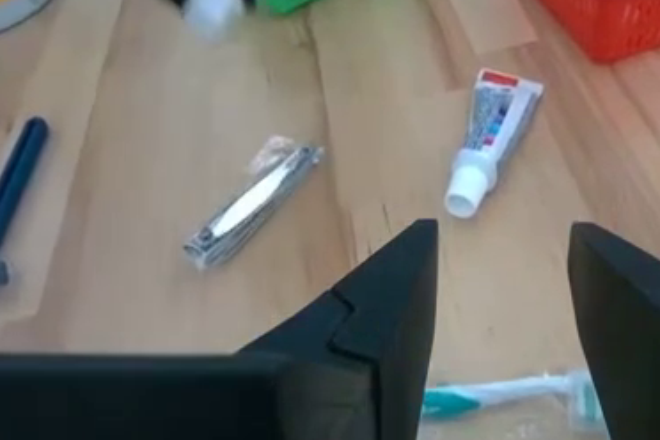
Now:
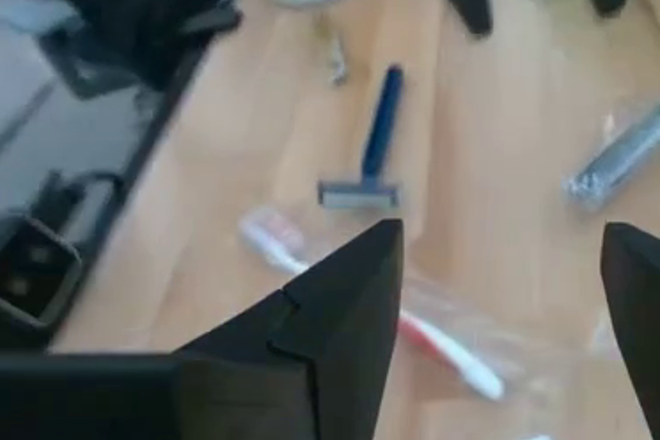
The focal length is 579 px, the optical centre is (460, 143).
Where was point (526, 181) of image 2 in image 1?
[158, 241]
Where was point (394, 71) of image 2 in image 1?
[35, 125]
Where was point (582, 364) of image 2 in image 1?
hidden
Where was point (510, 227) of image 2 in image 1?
[132, 294]
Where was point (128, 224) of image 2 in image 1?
out of view
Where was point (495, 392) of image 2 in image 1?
out of view
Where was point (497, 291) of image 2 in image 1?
hidden
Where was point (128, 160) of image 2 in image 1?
out of view
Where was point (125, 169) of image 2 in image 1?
out of view
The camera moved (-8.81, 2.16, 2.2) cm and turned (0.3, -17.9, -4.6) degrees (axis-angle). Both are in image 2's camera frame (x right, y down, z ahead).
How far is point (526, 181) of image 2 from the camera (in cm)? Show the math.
Match in image 1: (158, 241)
Lens distortion: small
Corrected for the turn = (158, 241) rotated by (-0.3, 17.9, 4.6) degrees = (355, 219)
Shift in x = 355 - 526 = -171 px
Pixels from centre = 355 - 460 = -105 px
Depth = (focal length × move right - pixels from centre × move ahead) / shift = (579 × (-8.81) - (-105) × 2.2) / (-171) = (-5100.99 - (-231)) / (-171) = -4869.99 / (-171) = 28.5 cm
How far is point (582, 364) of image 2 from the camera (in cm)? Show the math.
Match in image 1: hidden, so can't triangulate
Depth ≈ 21.4 cm
